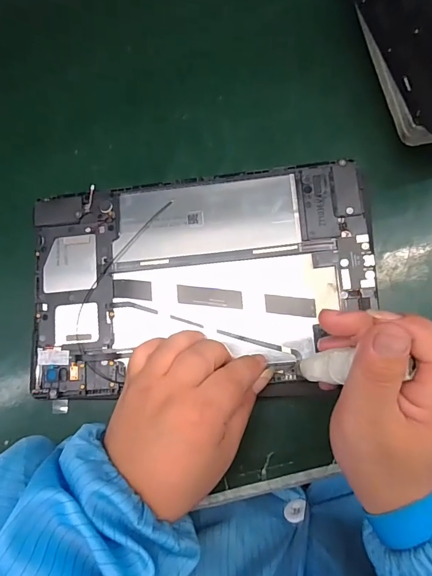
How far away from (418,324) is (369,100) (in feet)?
0.666

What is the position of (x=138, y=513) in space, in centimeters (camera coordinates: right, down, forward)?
(-3.8, 11.1, 19.6)

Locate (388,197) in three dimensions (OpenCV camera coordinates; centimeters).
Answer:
(13.1, -6.9, 30.2)

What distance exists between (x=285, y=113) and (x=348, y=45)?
6.9 centimetres

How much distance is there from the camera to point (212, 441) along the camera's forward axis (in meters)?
0.219

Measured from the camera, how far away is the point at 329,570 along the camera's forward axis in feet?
0.815

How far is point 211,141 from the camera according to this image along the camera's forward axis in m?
0.325

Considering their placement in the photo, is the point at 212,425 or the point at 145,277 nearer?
the point at 212,425

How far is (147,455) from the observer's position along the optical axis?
0.210 meters

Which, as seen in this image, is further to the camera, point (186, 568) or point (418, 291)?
point (418, 291)

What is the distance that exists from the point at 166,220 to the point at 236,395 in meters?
0.136

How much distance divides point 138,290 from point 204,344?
0.230 feet

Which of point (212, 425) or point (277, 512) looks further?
point (277, 512)

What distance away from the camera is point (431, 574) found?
0.613 ft

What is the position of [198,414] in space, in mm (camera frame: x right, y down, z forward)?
(-9, 68, 214)

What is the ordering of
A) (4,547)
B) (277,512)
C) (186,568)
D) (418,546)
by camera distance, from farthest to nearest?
(277,512) → (186,568) → (418,546) → (4,547)

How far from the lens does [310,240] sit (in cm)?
27.4

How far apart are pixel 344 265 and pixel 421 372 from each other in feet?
0.331

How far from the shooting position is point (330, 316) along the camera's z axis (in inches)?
8.47

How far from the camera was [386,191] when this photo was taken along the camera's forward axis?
11.90 inches

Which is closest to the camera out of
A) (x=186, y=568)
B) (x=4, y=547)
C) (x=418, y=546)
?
(x=4, y=547)

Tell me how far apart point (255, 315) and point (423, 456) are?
128 millimetres

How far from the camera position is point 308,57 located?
0.315 meters
